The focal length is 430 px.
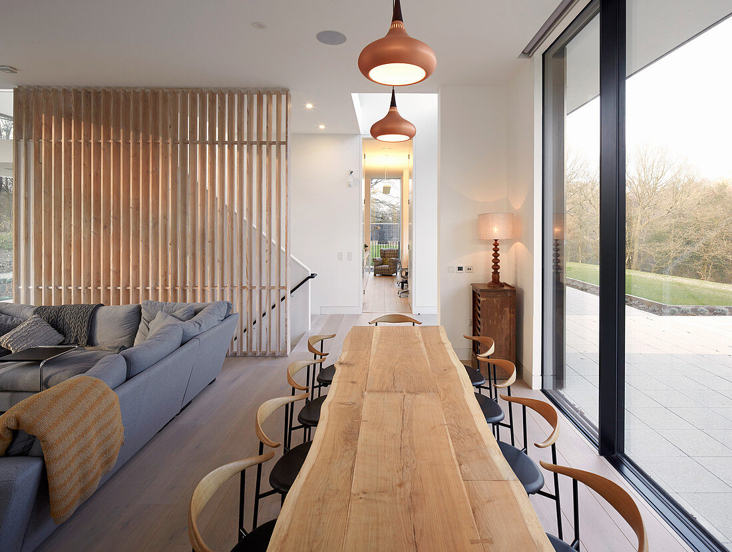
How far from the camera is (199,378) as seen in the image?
3.79 meters

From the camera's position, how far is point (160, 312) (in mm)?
4066

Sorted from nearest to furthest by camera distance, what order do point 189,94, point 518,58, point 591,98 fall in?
point 591,98
point 518,58
point 189,94

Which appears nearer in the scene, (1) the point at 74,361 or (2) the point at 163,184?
(1) the point at 74,361

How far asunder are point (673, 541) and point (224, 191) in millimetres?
5068

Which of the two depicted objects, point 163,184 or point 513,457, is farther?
point 163,184

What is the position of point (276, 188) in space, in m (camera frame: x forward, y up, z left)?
(5.25, 1.06, 1.08)

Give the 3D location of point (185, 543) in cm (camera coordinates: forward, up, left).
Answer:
(203, -126, 85)

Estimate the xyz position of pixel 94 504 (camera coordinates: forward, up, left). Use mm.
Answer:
(2344, -1236, 1472)

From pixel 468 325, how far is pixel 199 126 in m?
4.01

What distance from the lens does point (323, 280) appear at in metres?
8.06

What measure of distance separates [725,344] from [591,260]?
132cm

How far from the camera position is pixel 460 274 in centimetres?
505

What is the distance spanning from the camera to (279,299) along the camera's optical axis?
17.4 ft

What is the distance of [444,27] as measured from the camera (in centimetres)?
364

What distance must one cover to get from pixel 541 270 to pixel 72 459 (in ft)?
12.4

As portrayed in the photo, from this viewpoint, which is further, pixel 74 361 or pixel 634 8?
pixel 74 361

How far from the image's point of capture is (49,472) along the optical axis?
1.85 m

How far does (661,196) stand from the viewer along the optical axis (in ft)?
7.50

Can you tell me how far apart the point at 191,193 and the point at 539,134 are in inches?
156

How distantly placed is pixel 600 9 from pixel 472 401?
2.75m

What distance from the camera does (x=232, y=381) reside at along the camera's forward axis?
14.5 ft

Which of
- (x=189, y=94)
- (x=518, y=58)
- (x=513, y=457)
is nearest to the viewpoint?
(x=513, y=457)
